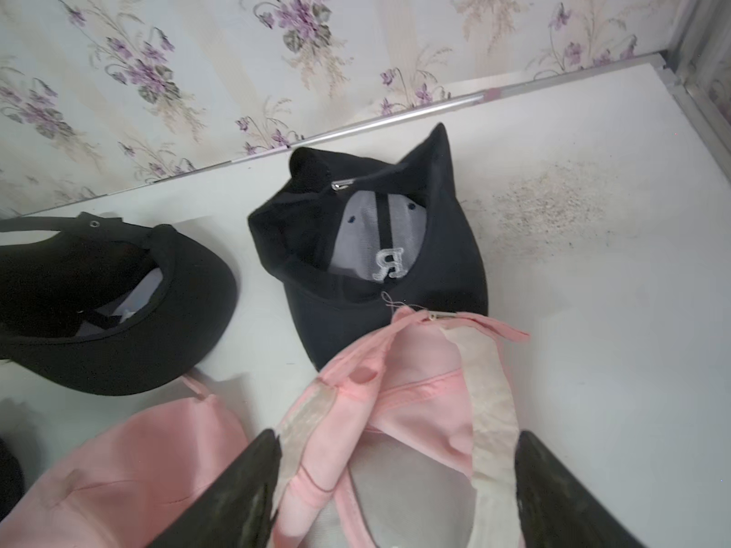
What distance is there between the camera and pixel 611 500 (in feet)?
0.59

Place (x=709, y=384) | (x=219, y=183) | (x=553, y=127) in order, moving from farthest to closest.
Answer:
(x=219, y=183), (x=553, y=127), (x=709, y=384)

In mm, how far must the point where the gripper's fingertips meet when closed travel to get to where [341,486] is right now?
141

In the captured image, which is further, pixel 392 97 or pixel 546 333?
pixel 392 97

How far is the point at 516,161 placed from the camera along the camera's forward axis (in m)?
0.32

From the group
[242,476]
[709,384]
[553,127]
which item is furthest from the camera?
[553,127]

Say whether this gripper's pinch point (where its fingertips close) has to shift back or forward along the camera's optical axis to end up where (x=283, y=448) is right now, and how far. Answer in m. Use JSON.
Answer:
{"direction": "forward", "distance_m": 0.114}

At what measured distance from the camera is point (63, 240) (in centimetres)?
40.4

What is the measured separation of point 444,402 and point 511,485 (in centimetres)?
6.5

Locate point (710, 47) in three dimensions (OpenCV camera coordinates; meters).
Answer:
(0.382, -0.235, 0.307)

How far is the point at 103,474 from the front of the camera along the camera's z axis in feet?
0.76

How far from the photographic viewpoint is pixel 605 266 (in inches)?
9.46

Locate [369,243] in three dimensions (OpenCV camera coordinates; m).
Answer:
(0.006, -0.029, 0.311)

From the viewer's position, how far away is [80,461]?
24.0 cm

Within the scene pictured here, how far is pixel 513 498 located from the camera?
6.46 inches

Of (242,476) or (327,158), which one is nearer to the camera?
(242,476)

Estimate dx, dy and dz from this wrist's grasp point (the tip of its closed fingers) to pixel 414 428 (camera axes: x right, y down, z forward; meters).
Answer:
(0.028, 0.054, 0.125)

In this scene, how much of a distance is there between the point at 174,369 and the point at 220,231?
0.18 meters

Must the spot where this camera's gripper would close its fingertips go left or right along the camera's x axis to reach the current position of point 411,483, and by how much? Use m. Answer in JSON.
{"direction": "right", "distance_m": 0.024}

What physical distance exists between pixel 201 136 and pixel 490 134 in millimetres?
443

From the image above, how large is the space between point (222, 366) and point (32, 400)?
0.886 ft

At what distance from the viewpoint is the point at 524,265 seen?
0.868 ft

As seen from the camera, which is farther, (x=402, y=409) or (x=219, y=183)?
(x=219, y=183)

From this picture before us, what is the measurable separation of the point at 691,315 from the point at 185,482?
39.5 cm

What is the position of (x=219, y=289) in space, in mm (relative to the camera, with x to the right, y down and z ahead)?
(-162, 16, 362)

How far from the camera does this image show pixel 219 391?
1.043ft

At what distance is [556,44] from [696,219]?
0.857 ft
